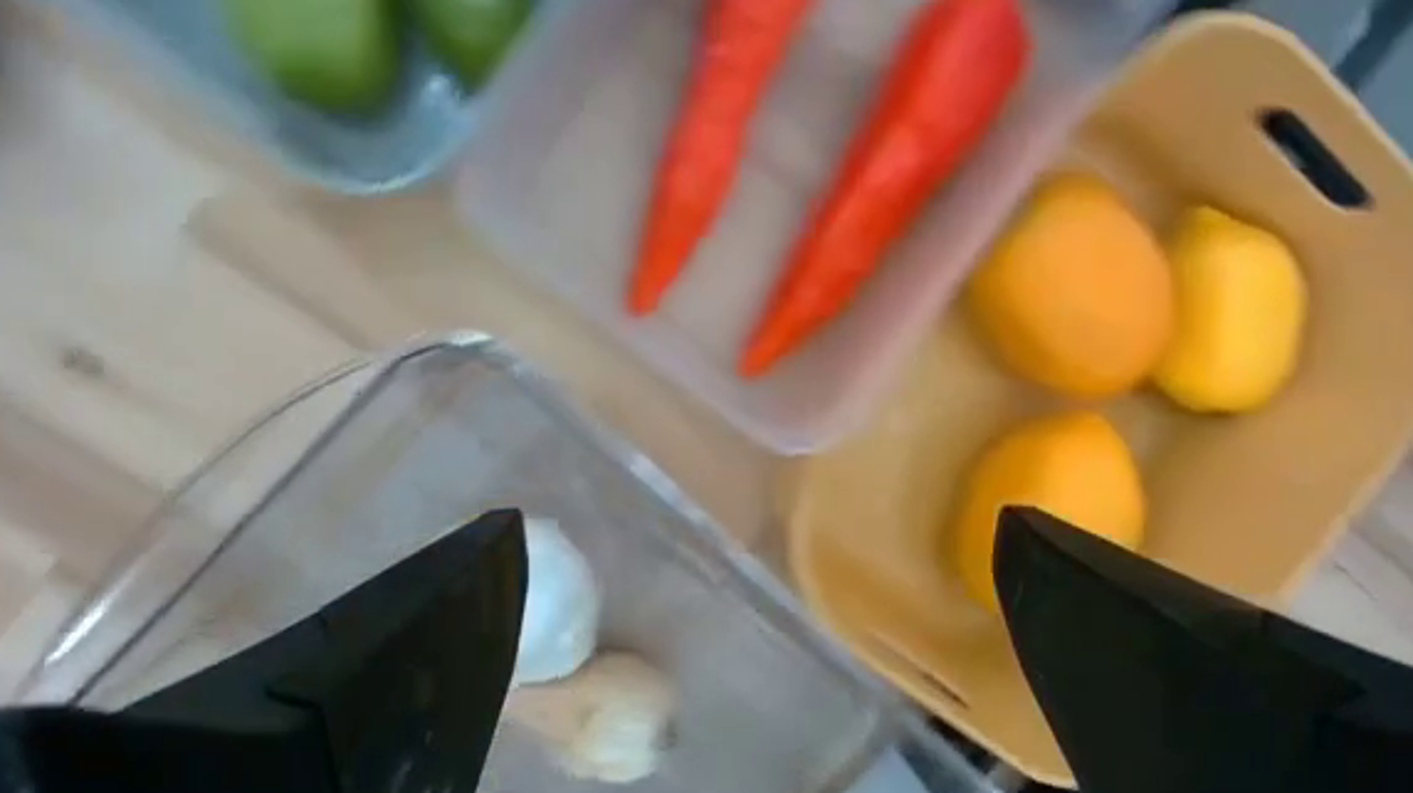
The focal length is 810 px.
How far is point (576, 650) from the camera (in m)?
0.26
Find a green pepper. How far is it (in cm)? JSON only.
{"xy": [460, 13], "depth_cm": 21.3}
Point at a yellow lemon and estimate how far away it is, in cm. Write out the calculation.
Pixel: (1228, 359)
Opposite edges: (1222, 411), (1244, 224)
Size in pixels = √((1244 - 1222)² + (411 - 224)²) = 188 px
Physical size ≈ 6.3 cm
Distance from the camera = focal length · physical size / size in pixels = 810 · 6.3 / 188 = 27.1 cm
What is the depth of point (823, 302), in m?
0.26
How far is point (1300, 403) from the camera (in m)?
0.27
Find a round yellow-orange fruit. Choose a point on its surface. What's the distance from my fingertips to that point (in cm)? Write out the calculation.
Where the fingertips would meet: at (769, 546), depth ≈ 10.9 cm
Round yellow-orange fruit: at (1068, 285), depth ≈ 24.6 cm
Forward = object depth - fingertip depth = 24.6 - 10.9 = 13.7 cm
Right of the fingertips ≈ 10.6 cm
Down from the fingertips ≈ -5.7 cm
Total distance = √(forward² + right² + down²) = √(13.7² + 10.6² + (-5.7)²) = 18.2 cm
